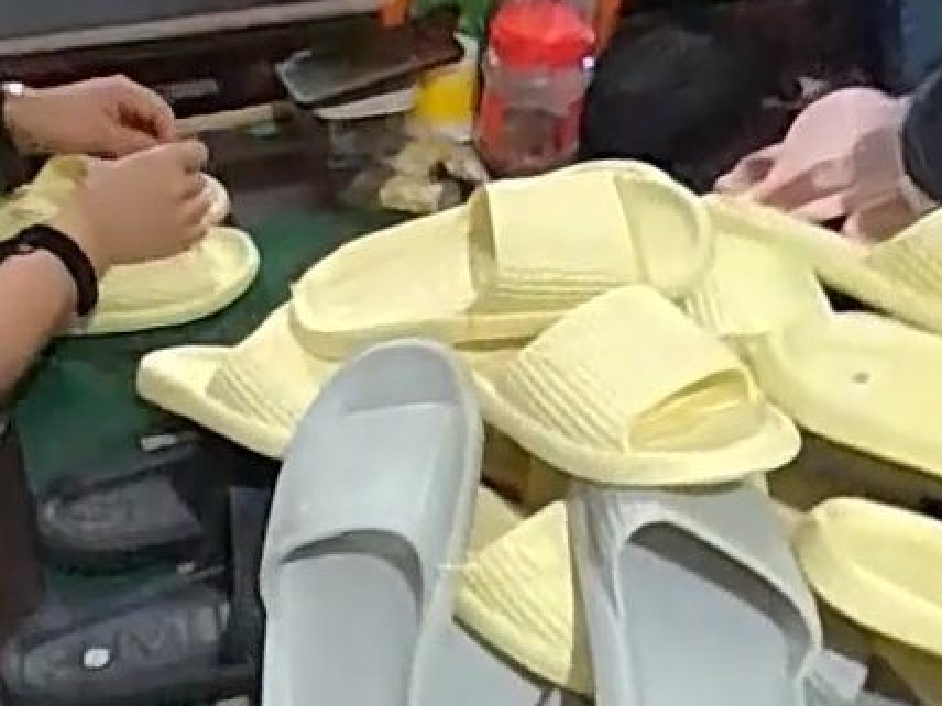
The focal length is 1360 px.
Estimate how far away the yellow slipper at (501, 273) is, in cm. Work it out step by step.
Edge pixels: (292, 326), (705, 207)
Physical size parallel to the image plane ~ 25.4 cm
Size in pixels = sqrt((705 - 292)**2 + (326 - 207)**2) = 430 px
Distance = focal length * physical size / size in pixels = 1360 * 25.4 / 430 = 80.3 cm
